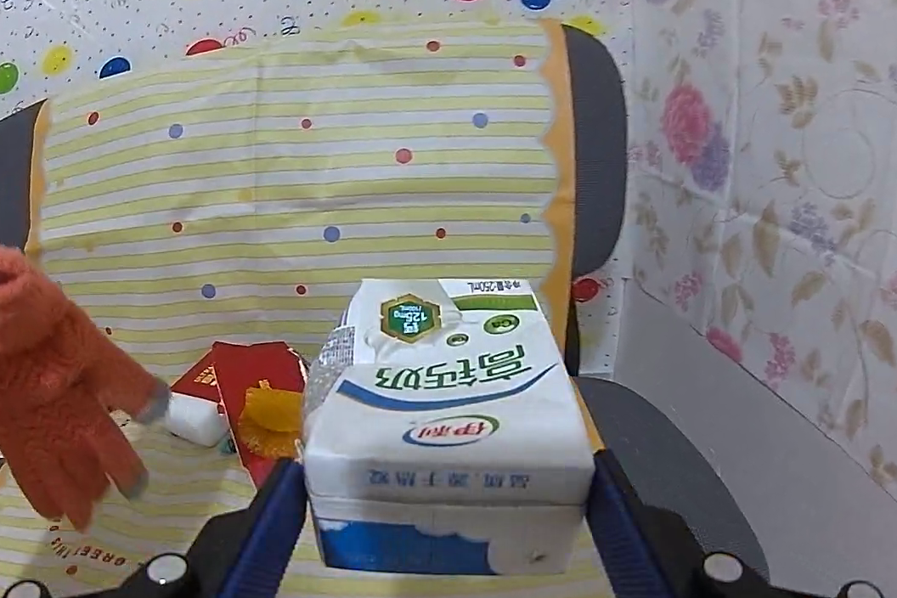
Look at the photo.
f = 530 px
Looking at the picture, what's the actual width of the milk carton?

about 64mm

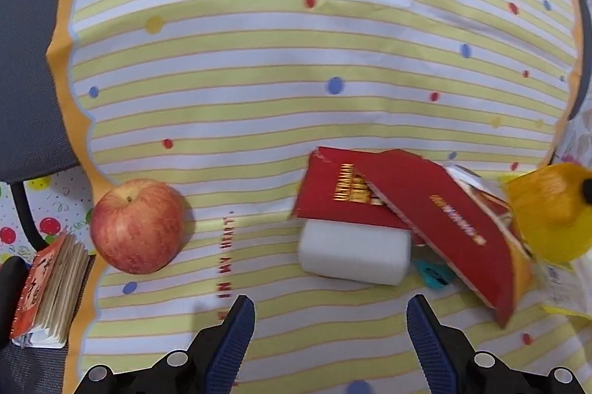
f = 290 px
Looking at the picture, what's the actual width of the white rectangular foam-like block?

about 37mm

